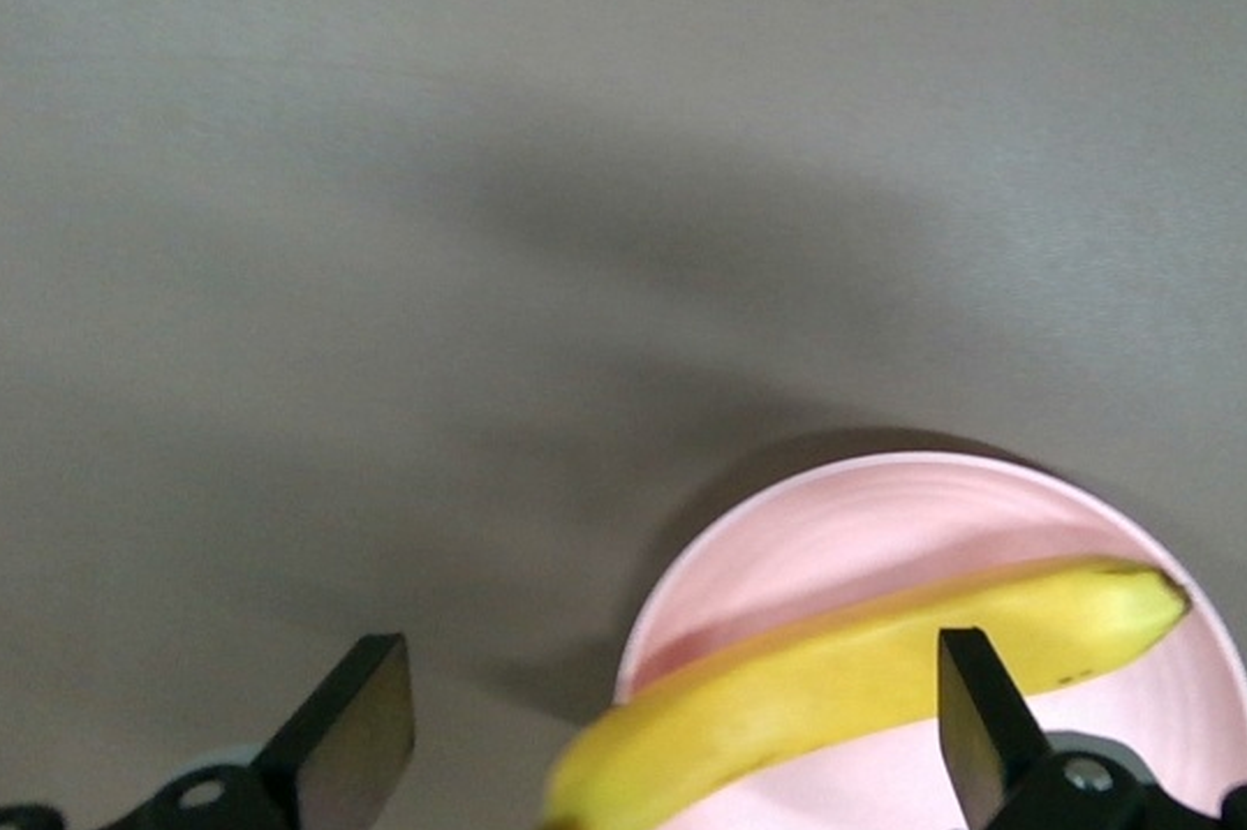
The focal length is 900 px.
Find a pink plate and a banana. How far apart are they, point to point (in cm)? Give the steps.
Pink plate: at (859, 528), depth ~ 29.1 cm
Banana: at (838, 676), depth ~ 26.2 cm
Gap across the image ~ 3.8 cm
Depth gap = 29.1 - 26.2 = 2.9 cm
Total distance = sqrt(gap across the image**2 + depth gap**2) = sqrt(3.8**2 + 2.9**2) = 4.8 cm
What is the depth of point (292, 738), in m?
0.12
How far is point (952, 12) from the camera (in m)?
0.28
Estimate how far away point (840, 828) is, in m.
0.31
